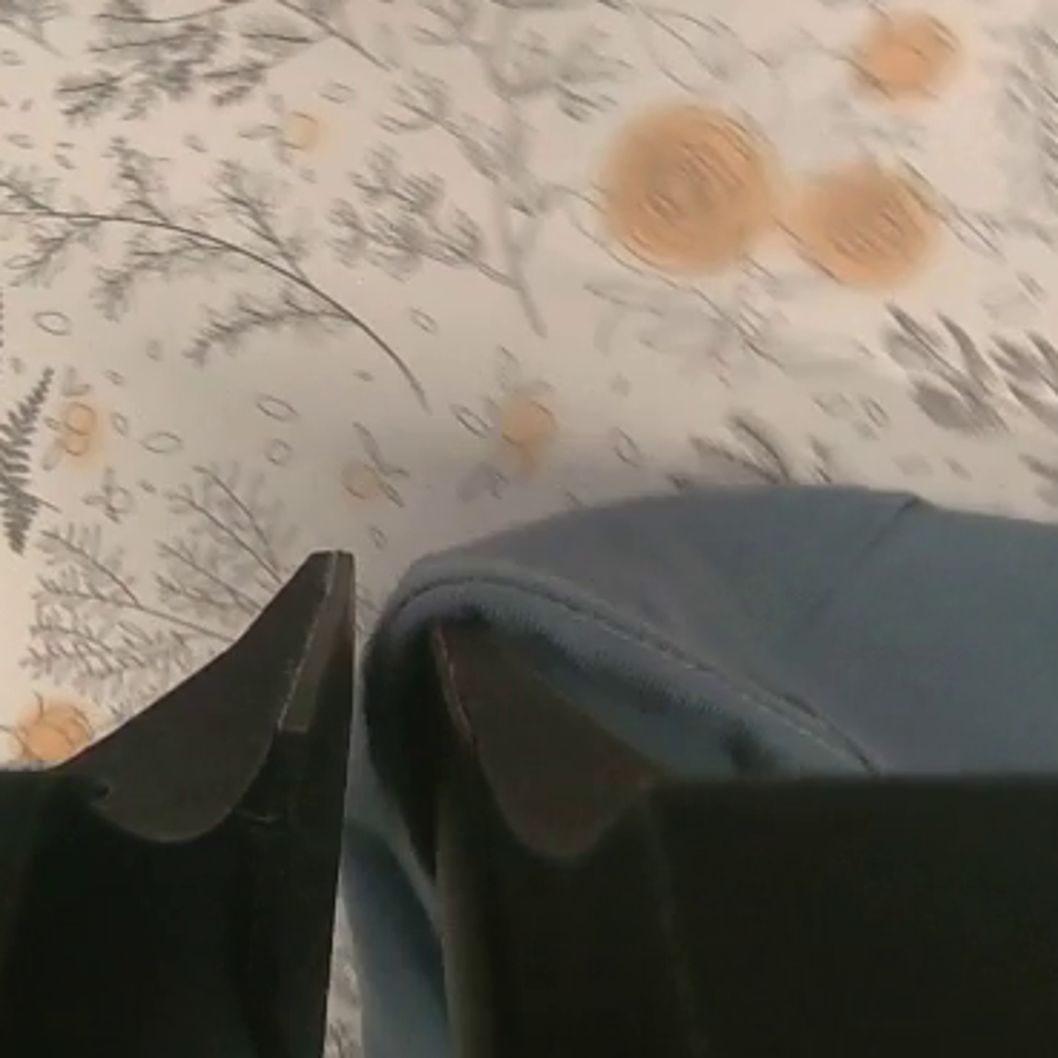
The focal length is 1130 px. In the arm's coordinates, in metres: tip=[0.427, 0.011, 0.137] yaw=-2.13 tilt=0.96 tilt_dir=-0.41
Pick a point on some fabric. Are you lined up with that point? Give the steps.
Fabric: at (999, 683)
Going straight down, the gripper lands at: (490, 557)
Offset right in the image ≈ 0.094 m
Offset up in the image ≈ -0.019 m
Image right, in the arm's axes = (cos(yaw), sin(yaw)) = (cos(-2.13), sin(-2.13)) = (-0.531, -0.848)
Image up, in the arm's axes = (-sin(yaw), cos(yaw)) = (0.848, -0.531)
Move = offset right · image right + offset up · image up = 0.094 · (-0.531, -0.848) + (-0.019) · (0.848, -0.531) = (-0.066, -0.070) m
Goal = tip + move = (0.427, 0.011) + (-0.066, -0.070) = (0.361, -0.059) m
Distance to move = √((-0.066)² + (-0.070)²) = 0.096 m
Lined up (within 0.02 m)? 0.096 ≥ 0.02, so no
